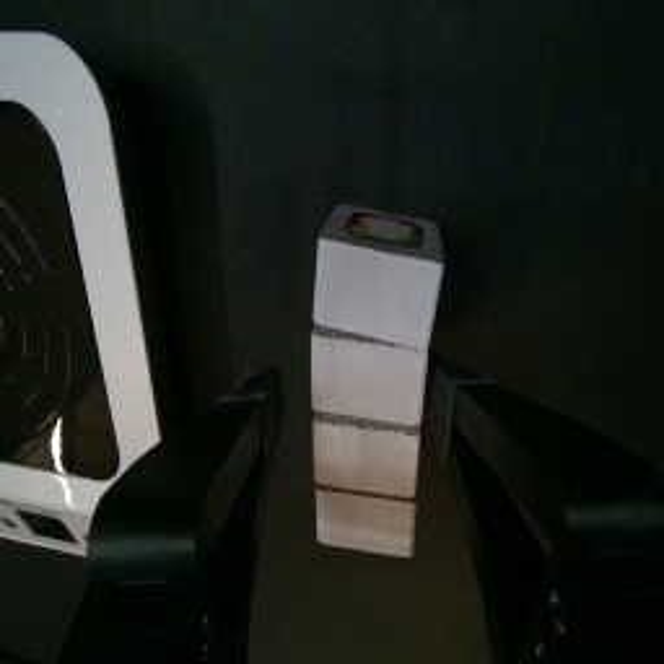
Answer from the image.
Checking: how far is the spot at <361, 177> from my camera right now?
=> about 0.154 m
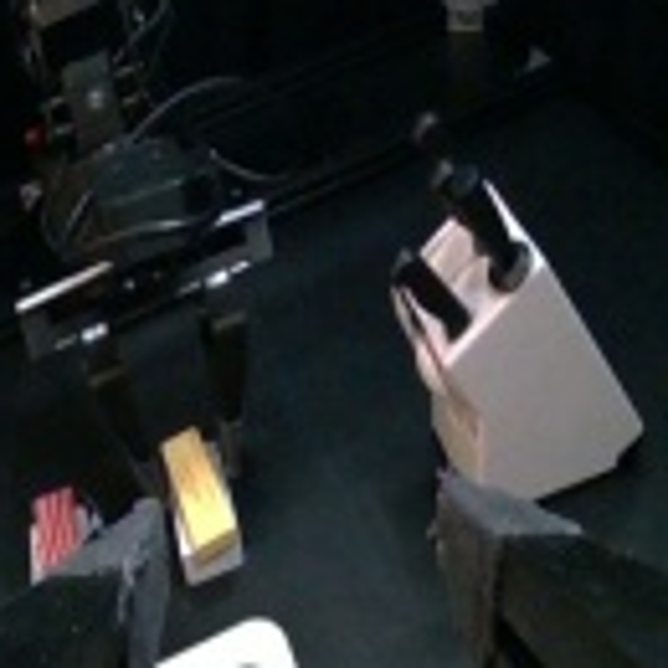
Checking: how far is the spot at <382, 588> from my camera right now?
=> about 0.483 m
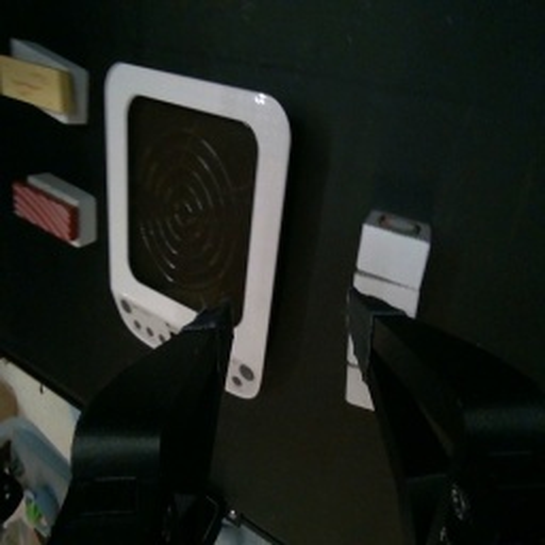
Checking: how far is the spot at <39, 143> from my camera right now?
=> about 0.377 m
